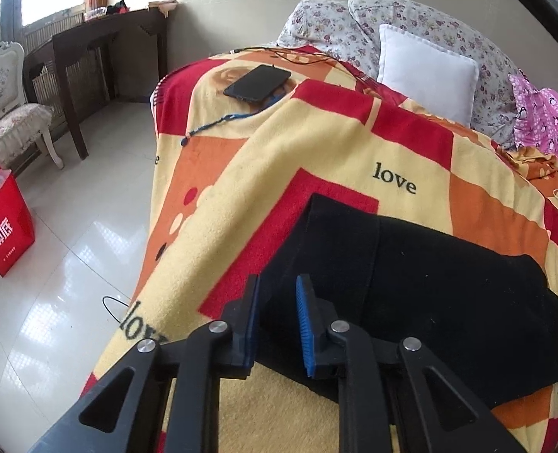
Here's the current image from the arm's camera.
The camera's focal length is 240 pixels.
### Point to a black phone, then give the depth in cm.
(257, 83), 39 centimetres

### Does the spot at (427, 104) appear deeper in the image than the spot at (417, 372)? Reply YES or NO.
YES

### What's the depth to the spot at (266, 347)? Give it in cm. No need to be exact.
12

